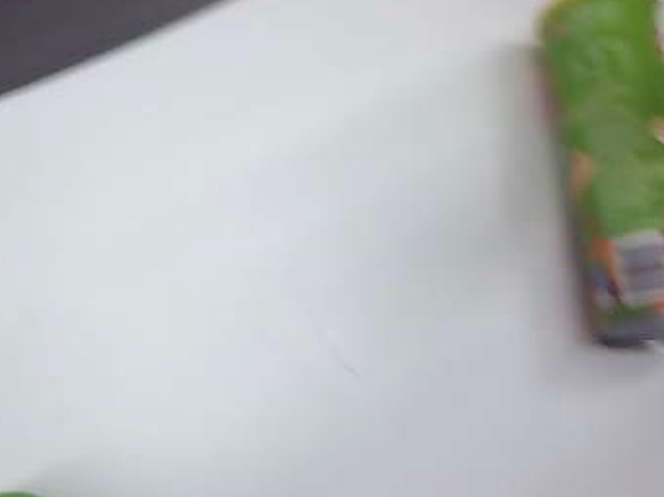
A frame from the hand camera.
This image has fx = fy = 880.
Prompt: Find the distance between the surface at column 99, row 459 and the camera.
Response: 42.3 cm

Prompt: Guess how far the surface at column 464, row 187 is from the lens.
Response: 53.9 cm

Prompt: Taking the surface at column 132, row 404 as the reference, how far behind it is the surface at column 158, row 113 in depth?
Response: 6.9 cm

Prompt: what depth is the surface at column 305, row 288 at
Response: 48.6 cm

